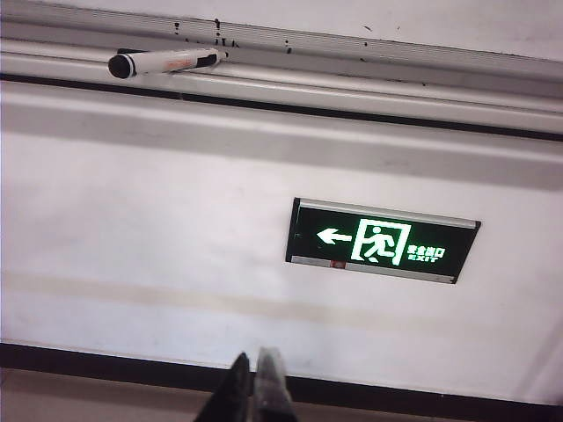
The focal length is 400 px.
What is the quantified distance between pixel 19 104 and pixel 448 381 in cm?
109.8

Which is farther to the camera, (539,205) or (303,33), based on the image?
(539,205)

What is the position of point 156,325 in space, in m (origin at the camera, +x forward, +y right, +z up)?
(0.950, -0.310, -0.272)

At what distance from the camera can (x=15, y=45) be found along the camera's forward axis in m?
0.366

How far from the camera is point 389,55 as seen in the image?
0.357 m

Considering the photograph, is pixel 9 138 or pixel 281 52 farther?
pixel 9 138

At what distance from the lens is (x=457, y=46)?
352 millimetres

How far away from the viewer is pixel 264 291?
0.855 metres

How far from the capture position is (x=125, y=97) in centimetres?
50.0

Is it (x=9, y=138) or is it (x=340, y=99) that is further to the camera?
(x=9, y=138)

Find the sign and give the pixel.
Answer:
[383, 240]

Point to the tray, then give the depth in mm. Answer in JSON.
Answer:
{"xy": [369, 76], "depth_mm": 364}

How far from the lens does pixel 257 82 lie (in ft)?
1.124

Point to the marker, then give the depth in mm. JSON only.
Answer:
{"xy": [163, 62], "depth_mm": 292}

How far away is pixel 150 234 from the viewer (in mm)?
732

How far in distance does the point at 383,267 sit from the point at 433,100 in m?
0.507

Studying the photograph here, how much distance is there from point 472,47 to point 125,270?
71.6 centimetres

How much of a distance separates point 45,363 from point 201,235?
76.6 cm

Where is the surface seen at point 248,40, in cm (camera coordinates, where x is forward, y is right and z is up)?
(36.0, -3.5, 15.3)

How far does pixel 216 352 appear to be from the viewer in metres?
1.018
